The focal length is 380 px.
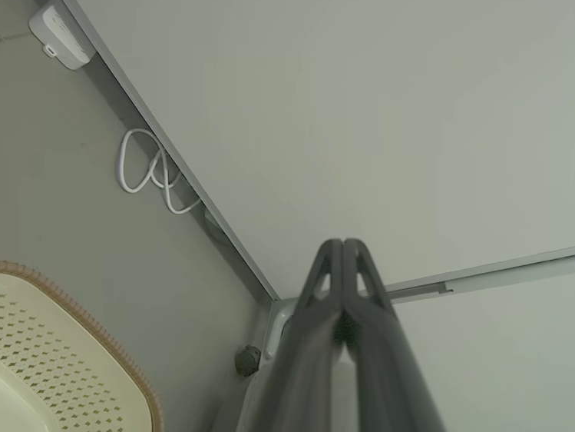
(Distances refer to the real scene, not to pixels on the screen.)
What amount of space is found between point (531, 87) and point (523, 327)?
0.617 m

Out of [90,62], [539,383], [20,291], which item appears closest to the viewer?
[20,291]

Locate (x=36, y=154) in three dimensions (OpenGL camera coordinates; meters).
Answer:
(-0.367, 0.090, -0.616)

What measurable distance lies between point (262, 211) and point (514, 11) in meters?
0.570

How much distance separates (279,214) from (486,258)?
1.526 ft

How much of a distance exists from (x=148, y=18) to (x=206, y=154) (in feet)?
0.785

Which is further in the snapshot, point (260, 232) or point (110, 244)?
point (260, 232)

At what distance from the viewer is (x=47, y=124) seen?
2.116 feet

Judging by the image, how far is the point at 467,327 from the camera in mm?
898

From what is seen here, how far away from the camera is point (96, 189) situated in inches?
27.16

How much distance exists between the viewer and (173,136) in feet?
2.446

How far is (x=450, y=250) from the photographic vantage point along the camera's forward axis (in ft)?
2.545

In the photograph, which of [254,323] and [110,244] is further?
[254,323]

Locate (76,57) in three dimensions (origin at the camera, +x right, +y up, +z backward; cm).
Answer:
(-34.8, 26.5, -68.8)

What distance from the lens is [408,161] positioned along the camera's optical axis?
0.677 meters

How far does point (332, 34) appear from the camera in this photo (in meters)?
0.581

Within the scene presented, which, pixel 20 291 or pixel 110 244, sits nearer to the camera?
pixel 20 291

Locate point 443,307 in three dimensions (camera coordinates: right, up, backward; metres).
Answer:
(0.386, -0.227, -0.878)

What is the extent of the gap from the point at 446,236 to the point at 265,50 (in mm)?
502

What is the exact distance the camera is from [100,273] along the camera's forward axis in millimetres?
650

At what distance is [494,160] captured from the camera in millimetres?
639

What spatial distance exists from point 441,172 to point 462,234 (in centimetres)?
16.0

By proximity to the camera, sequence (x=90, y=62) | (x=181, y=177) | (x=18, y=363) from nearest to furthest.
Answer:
(x=18, y=363), (x=90, y=62), (x=181, y=177)
